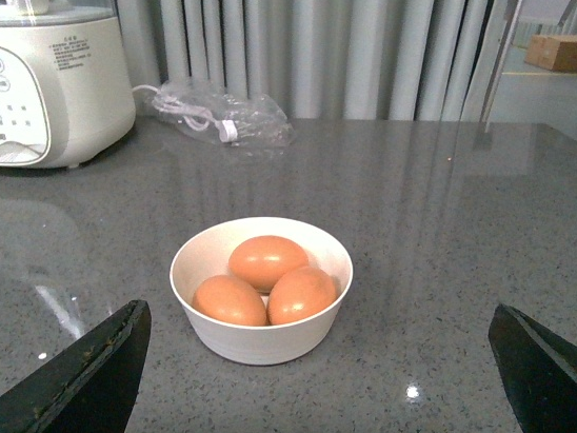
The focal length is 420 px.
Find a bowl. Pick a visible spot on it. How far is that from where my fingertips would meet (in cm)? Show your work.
Where the fingertips would meet: at (312, 316), depth: about 10.0 cm
Bowl: at (200, 259), depth: about 29.8 cm
Ahead = object depth - fingertip depth = 29.8 - 10.0 = 19.8 cm
Right of the fingertips: about -6.4 cm
Down from the fingertips: about 0.4 cm
Distance = sqrt(ahead^2 + right^2 + down^2) = sqrt(19.8^2 + (-6.4)^2 + 0.4^2) = 20.8 cm
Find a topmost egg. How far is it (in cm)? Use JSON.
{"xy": [261, 259], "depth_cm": 29.3}
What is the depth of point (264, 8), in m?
0.64
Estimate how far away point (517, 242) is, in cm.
38.9
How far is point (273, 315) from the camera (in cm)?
25.3
